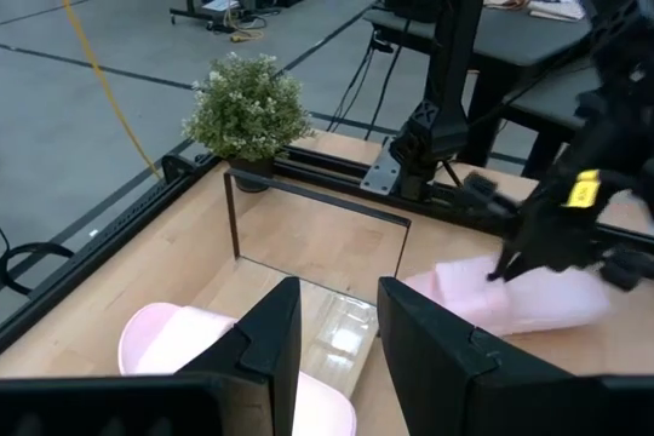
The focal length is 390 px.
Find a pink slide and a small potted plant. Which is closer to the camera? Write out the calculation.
Pink slide: pixel (171, 332), depth ≈ 37.0 cm
Small potted plant: pixel (248, 120), depth ≈ 54.8 cm
Comparison: 37.0 < 54.8
Closer: pink slide
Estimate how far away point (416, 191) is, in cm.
64.1
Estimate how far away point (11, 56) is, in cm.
361.7
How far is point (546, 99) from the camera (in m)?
0.864
